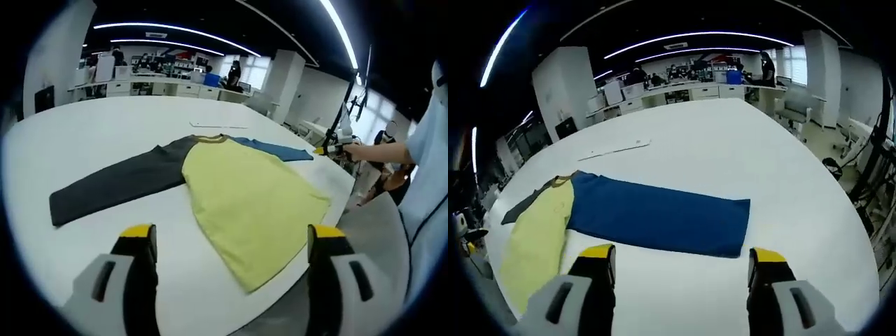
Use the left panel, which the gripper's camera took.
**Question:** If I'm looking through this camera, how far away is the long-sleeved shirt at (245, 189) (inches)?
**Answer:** approximately 13 in

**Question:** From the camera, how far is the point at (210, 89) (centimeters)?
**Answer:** approximately 237 cm

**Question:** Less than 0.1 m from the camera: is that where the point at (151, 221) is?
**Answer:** no

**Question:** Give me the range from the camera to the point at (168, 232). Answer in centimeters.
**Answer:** approximately 20 cm

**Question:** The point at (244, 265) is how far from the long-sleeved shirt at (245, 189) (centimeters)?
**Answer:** approximately 17 cm

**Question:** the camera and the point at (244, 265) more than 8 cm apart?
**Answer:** yes

